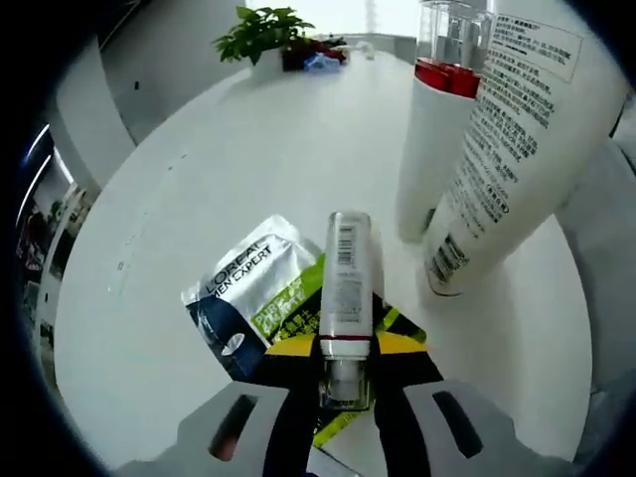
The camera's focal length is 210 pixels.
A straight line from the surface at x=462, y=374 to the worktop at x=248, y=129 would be 43 cm long.
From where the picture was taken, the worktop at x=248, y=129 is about 31 cm away.
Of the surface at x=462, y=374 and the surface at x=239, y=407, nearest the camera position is the surface at x=239, y=407.
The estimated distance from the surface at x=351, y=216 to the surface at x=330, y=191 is 7 cm.
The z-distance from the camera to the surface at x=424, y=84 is 7 cm.
